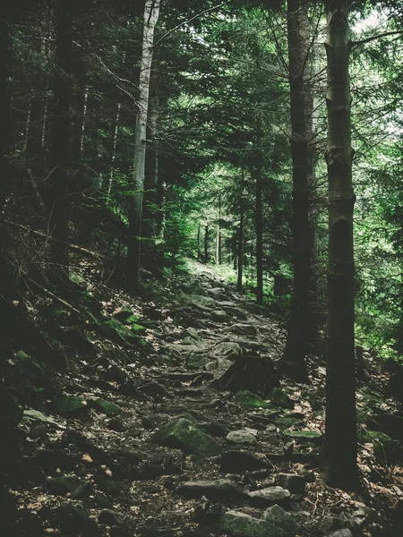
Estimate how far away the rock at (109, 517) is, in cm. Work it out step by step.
Endpoints: (98, 514), (121, 522)
Real size ≈ 19.1 cm
Size in pixels = √((121 − 98)² + (522 − 514)²) = 24 px
Focal length ≈ 370 px
Depth = focal length × real size ÷ size in pixels = 370 × 19.1 ÷ 24 = 294.5 cm
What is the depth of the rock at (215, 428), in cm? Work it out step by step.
Endpoints: (205, 427), (227, 427)
Real size ≈ 29.8 cm
Size in pixels = 227 − 205 = 22 px
Depth = focal length × real size ÷ size in pixels = 370 × 29.8 ÷ 22 = 501.2 cm
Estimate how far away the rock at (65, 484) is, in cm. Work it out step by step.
Endpoints: (47, 486), (81, 482)
Real size ≈ 29.3 cm
Size in pixels = √((81 − 47)² + (486 − 482)²) = 34 px
Depth = focal length × real size ÷ size in pixels = 370 × 29.3 ÷ 34 = 318.9 cm
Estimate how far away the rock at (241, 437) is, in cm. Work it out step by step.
Endpoints: (225, 436), (256, 438)
Real size ≈ 40.0 cm
Size in pixels = √((256 − 225)² + (438 − 436)²) = 31 px
Depth = focal length × real size ÷ size in pixels = 370 × 40.0 ÷ 31 = 477.4 cm
